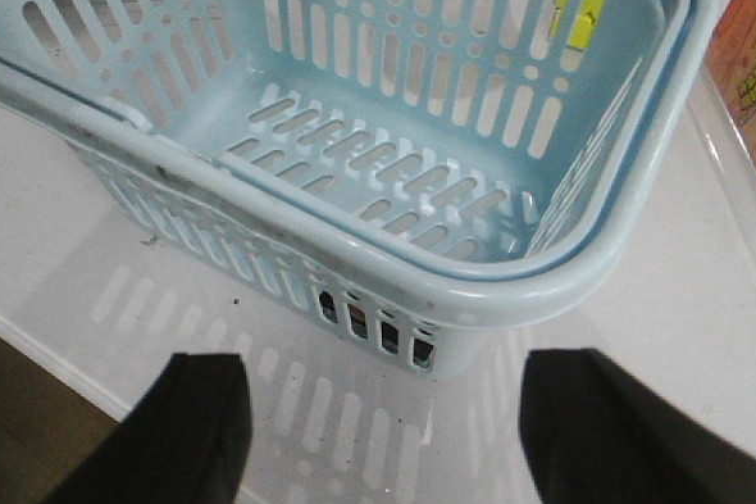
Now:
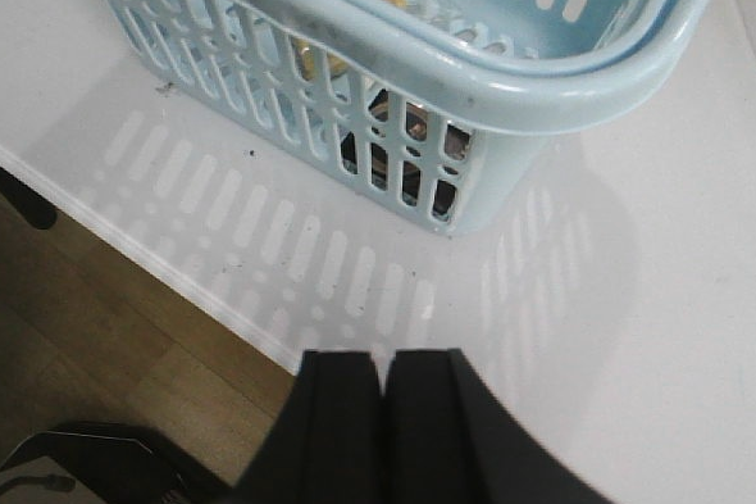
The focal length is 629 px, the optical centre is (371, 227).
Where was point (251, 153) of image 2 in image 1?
[235, 301]
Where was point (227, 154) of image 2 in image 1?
[212, 304]
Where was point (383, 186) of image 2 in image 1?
[364, 335]
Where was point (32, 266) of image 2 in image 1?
[25, 383]
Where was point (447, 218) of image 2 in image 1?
[428, 365]
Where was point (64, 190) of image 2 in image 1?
[51, 351]
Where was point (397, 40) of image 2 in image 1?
[358, 250]
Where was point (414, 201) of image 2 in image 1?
[395, 349]
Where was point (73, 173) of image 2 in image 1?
[60, 333]
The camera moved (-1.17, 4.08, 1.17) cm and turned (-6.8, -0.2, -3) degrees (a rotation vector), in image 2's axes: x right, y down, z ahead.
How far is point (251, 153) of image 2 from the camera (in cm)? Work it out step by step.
In image 1: (235, 301)
Lens distortion: small
Without the rotation = (235, 301) rotated by (6.8, 0.2, 3) degrees = (236, 219)
Parallax in y = 219 - 153 = 66 px
Pixels from centre = 219 - 227 = -8 px
Depth = (focal length · move down - pixels from centre · move ahead) / parallax = (629 · 4.08 - (-8) · 1.17) / 66 = (2566.32 - (-9.36)) / 66 = 2575.68 / 66 = 39.0 cm
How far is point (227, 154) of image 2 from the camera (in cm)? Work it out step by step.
In image 1: (212, 304)
Lens distortion: small
Without the rotation = (212, 304) rotated by (6.8, 0.2, 3) degrees = (214, 221)
Parallax in y = 221 - 154 = 67 px
Pixels from centre = 221 - 227 = -6 px
Depth = (focal length · move down - pixels from centre · move ahead) / parallax = (629 · 4.08 - (-6) · 1.17) / 67 = (2566.32 - (-7.02)) / 67 = 2573.34 / 67 = 38.4 cm
